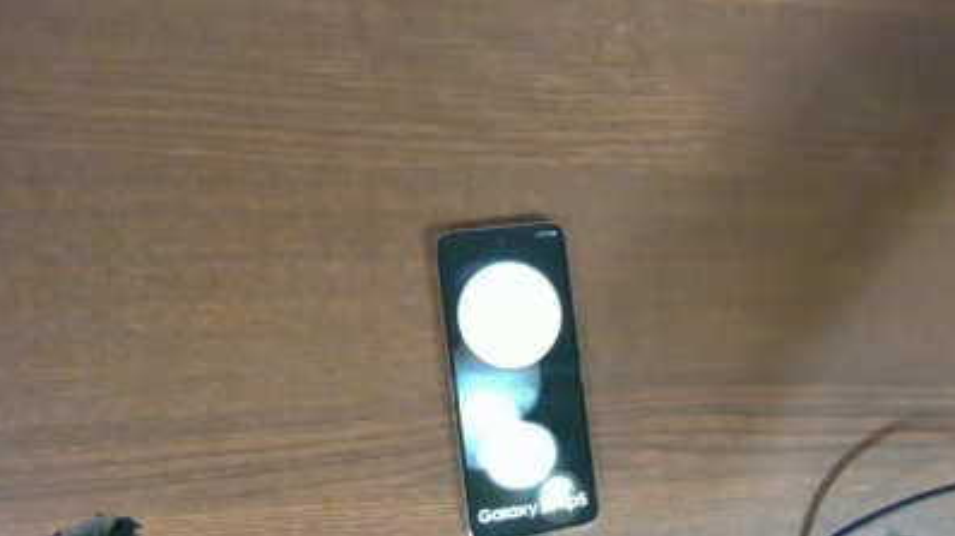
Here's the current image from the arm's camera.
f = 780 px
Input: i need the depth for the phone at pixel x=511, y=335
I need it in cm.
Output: ~42 cm.
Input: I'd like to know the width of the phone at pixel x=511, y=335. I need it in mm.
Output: ~71 mm.
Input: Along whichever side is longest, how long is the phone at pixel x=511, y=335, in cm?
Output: ~16 cm.
